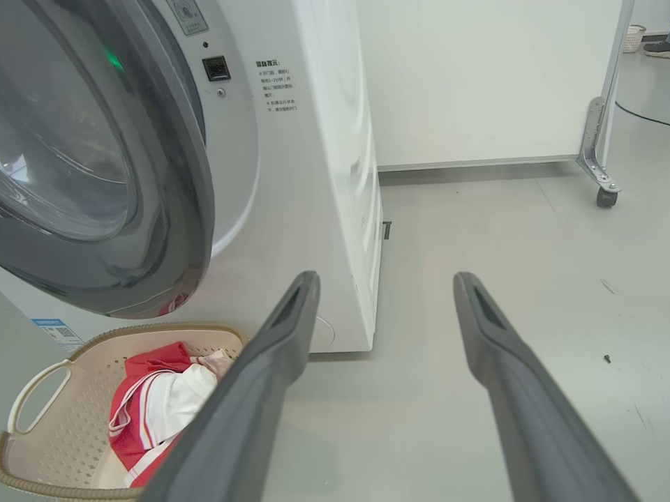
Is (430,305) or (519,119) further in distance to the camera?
(519,119)

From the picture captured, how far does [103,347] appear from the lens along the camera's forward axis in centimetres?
56.2

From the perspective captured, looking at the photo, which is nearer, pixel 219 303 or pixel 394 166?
pixel 219 303

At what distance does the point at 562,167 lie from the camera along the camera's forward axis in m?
1.055

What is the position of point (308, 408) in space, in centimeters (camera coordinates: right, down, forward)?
(-4.4, 25.8, 55.6)

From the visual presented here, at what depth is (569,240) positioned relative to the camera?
2.530 feet

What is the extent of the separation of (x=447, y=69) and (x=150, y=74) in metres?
0.813

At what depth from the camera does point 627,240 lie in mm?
732

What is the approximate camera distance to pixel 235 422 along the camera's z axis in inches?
2.60

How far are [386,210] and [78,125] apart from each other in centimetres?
74.5

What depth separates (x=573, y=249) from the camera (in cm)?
74.4

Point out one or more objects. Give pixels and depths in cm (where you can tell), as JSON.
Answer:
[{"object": "white wheeled panel", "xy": [606, 192], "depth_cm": 81.3}, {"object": "basket", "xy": [37, 390]}, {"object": "clothes", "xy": [157, 404], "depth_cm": 45.7}, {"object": "white washing machine", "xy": [317, 173], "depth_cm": 39.3}, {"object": "door", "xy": [65, 153], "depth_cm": 46.5}]

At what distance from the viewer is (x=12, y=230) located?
46.8 cm

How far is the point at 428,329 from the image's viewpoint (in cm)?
64.3

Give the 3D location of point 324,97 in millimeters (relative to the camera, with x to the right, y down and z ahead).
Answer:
(-11, -157, 363)

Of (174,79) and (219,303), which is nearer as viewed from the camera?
(174,79)

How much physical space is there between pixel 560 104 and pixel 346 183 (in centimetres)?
75.3

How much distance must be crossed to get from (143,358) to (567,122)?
110.8 cm
